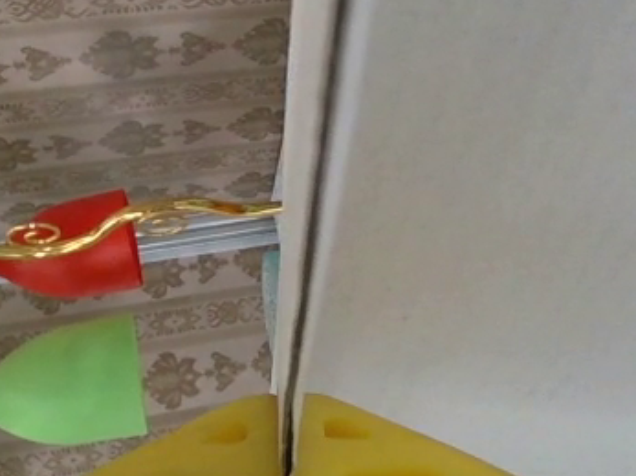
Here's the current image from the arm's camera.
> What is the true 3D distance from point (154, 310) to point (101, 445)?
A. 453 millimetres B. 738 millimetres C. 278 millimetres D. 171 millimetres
D. 171 millimetres
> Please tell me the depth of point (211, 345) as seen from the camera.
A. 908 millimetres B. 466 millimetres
A. 908 millimetres
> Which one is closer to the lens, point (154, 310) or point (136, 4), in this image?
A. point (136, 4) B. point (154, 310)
A. point (136, 4)
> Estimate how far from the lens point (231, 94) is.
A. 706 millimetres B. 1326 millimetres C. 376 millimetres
A. 706 millimetres
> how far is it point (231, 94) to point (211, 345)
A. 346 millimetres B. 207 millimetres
A. 346 millimetres
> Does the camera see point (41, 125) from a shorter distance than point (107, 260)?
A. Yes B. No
B. No
